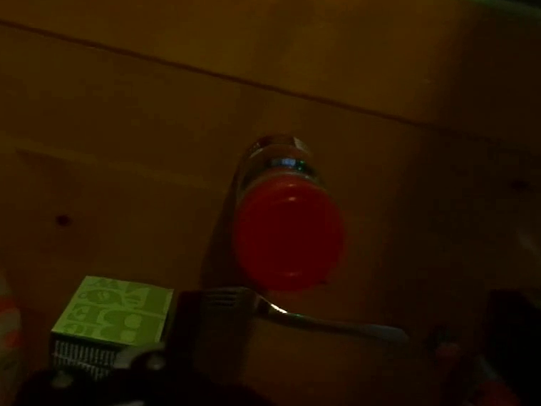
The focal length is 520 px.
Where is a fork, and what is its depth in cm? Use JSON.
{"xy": [224, 298], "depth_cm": 40.8}
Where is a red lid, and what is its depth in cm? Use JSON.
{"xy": [288, 225], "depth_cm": 23.3}
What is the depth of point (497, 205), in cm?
37.8
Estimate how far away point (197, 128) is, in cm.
35.8
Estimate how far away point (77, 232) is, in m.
0.388
